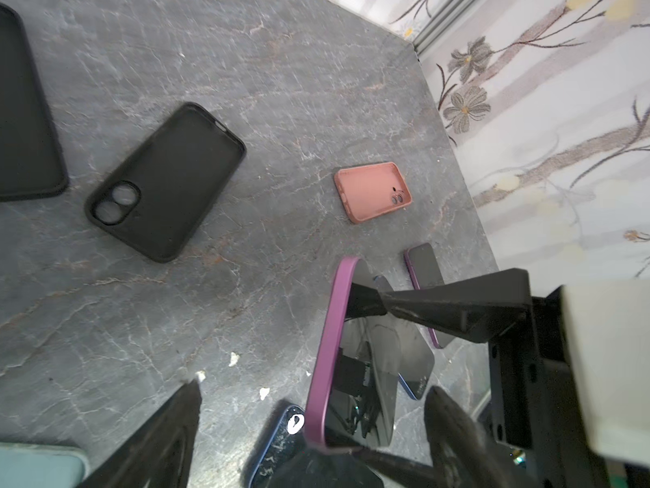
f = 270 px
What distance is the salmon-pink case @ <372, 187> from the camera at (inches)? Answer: The salmon-pink case @ <372, 187> sits 16.6 inches from the camera.
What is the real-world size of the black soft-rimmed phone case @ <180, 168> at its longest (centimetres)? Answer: At its longest, the black soft-rimmed phone case @ <180, 168> measures roughly 15.3 centimetres.
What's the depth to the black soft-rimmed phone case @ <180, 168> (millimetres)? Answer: The black soft-rimmed phone case @ <180, 168> lies at roughly 260 millimetres from the camera.
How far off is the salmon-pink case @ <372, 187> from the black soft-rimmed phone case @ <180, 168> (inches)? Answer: The actual distance between the black soft-rimmed phone case @ <180, 168> and the salmon-pink case @ <372, 187> is close to 10.8 inches.
